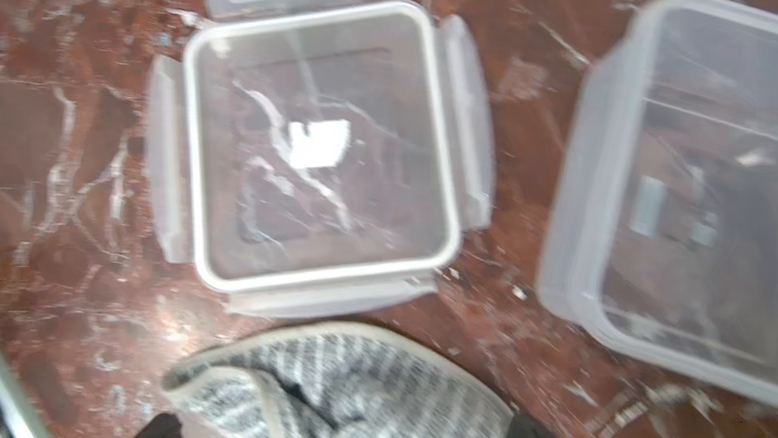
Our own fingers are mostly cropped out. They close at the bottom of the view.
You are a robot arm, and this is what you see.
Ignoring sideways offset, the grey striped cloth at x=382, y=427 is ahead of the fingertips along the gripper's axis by 3.6 inches.
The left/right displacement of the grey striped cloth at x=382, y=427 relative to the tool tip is 0.9 inches to the right.
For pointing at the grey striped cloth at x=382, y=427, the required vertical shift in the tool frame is down.
